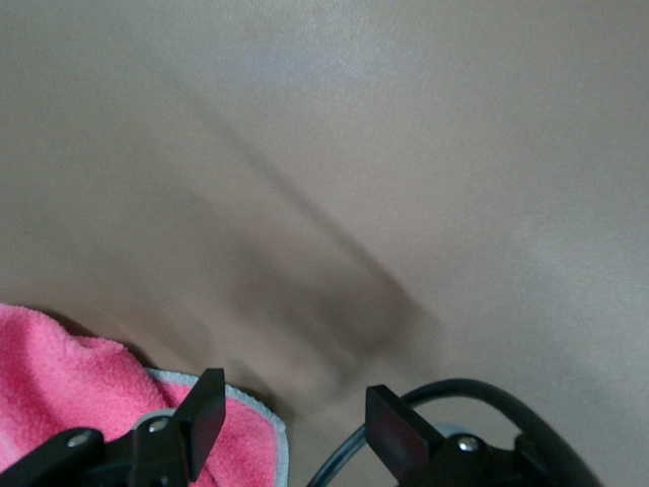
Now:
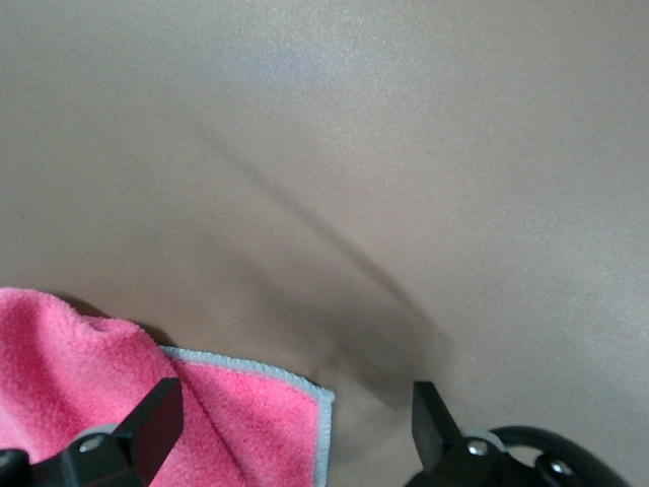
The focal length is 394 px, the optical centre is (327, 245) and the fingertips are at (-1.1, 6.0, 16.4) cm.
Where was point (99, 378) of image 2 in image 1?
[88, 392]
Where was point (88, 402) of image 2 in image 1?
[74, 414]
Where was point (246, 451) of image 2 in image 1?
[212, 466]
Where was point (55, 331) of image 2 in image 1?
[45, 347]
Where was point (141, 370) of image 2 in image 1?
[129, 383]
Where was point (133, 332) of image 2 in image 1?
[120, 348]
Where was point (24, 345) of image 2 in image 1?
[14, 361]
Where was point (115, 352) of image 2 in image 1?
[106, 367]
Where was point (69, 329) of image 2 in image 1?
[60, 346]
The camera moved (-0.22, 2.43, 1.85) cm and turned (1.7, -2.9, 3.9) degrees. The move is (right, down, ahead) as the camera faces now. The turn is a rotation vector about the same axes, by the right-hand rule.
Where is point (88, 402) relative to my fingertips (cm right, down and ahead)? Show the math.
Match in image 1: (74, 414)
Lens distortion: small
Without the rotation = (74, 414) rotated by (-1.7, 2.9, -3.9) degrees = (110, 439)
Parallax in y = 439 − 402 = 37 px
Pixels from centre = 439 − 245 = 194 px
Depth = (focal length × move down − pixels from centre × move ahead) ÷ parallax = (394 × 2.43 − 194 × 1.85) ÷ 37 = (957.42 − 358.9) ÷ 37 = 598.52 ÷ 37 = 16.2 cm
Right of the camera ≈ -9.9 cm
Down from the camera ≈ 6.6 cm
From the fingertips = (right, down, depth) − fingertips = (-9.9, 6.6, 16.2) − (-1.1, 6.0, 16.4) = (-8.8, 0.6, -0.2) cm
If I closed now, would that point be between the fingertips? no
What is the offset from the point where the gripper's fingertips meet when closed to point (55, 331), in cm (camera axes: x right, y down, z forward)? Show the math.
Match in image 1: (45, 347)
Lens distortion: small
Without the rotation = (45, 347) rotated by (-1.7, 2.9, -3.9) degrees = (80, 374)
Parallax in y = 374 − 331 = 43 px
Pixels from centre = 374 − 245 = 129 px
Depth = (focal length × move down − pixels from centre × move ahead) ÷ parallax = (394 × 2.43 − 129 × 1.85) ÷ 43 = (957.42 − 238.65) ÷ 43 = 718.77 ÷ 43 = 16.7 cm
Right of the camera ≈ -11.7 cm
Down from the camera ≈ 3.7 cm
From the fingertips = (right, down, depth) − fingertips = (-11.7, 3.7, 16.7) − (-1.1, 6.0, 16.4) = (-10.6, -2.3, 0.3) cm
If I closed now, would that point be between the fingertips? no
